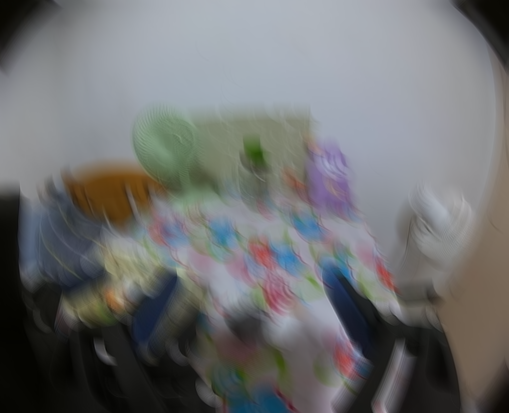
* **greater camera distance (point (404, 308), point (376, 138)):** Point (404, 308).
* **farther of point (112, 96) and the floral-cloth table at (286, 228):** Point (112, 96).
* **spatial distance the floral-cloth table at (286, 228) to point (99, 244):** 0.902 meters.
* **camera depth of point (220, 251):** 0.433 meters.
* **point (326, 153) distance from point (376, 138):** 0.216 meters.
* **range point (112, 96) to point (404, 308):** 2.026 meters.
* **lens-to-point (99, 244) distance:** 0.757 meters.
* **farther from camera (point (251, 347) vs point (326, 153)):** Point (326, 153).
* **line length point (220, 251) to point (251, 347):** 0.234 meters.
